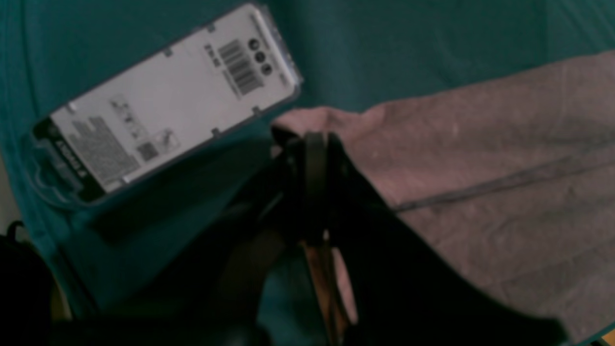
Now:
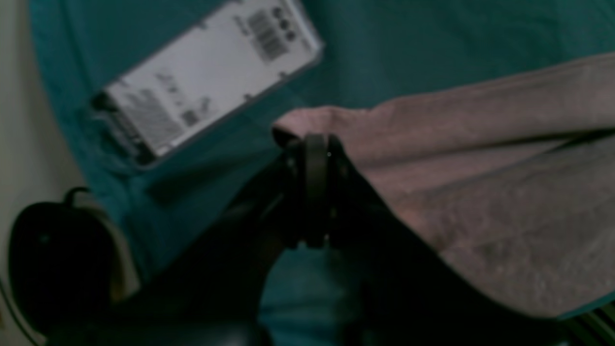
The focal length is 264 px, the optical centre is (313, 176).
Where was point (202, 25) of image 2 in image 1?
[168, 52]
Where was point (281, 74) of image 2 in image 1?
[254, 109]
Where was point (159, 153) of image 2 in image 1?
[108, 188]
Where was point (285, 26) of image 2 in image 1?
[261, 59]
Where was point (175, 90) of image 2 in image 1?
[131, 119]
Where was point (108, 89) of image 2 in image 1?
[52, 115]
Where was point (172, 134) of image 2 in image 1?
[125, 168]
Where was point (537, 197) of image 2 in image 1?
[517, 245]
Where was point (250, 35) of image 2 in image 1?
[221, 66]
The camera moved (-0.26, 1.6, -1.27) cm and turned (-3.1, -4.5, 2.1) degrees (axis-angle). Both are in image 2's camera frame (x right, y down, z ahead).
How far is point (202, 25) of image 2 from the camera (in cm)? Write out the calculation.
Same point in image 1: (168, 52)
Lens distortion: small
With the camera's turn undone = (168, 52) rotated by (3.1, 4.5, -2.1) degrees = (186, 45)
Disparity in y = 45 - 25 = 20 px
Pixels from centre = 45 - 176 = -131 px
Depth = (focal length × move down - pixels from centre × move ahead) / disparity = (264 × 1.6 - (-131) × (-1.27)) / 20 = (422.4 - 166.37) / 20 = 256.03 / 20 = 12.8 cm
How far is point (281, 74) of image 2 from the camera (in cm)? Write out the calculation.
Same point in image 1: (254, 109)
Lens distortion: small
With the camera's turn undone = (254, 109) rotated by (3.1, 4.5, -2.1) degrees = (272, 97)
Disparity in y = 97 - 74 = 23 px
Pixels from centre = 97 - 176 = -79 px
Depth = (focal length × move down - pixels from centre × move ahead) / disparity = (264 × 1.6 - (-79) × (-1.27)) / 23 = (422.4 - 100.33) / 23 = 322.07 / 23 = 14.0 cm
